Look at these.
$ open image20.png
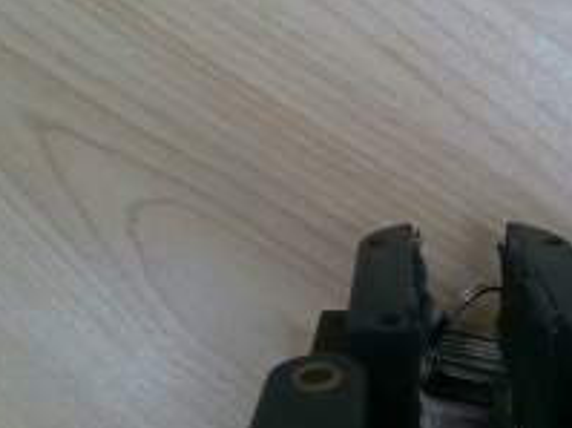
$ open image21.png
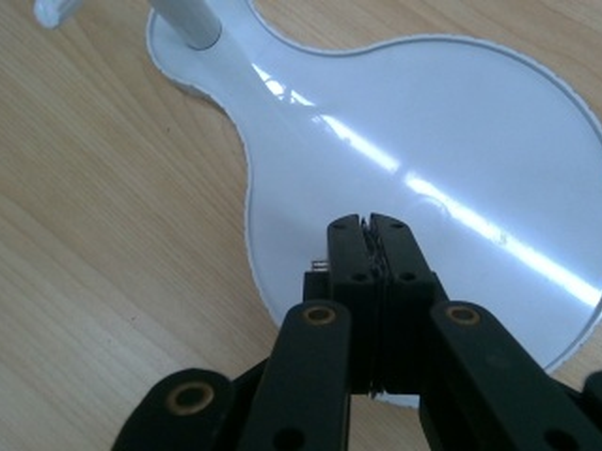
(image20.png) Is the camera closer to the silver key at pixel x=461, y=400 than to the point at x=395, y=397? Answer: no
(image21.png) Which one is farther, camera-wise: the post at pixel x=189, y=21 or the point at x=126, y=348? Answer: the point at x=126, y=348
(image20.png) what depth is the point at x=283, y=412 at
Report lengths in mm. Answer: 64 mm
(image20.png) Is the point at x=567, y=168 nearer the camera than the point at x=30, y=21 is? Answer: yes
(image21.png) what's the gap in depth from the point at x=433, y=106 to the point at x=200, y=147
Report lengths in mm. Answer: 35 mm
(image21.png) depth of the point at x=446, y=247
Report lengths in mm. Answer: 180 mm
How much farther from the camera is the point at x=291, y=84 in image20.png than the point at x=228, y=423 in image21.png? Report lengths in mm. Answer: 74 mm
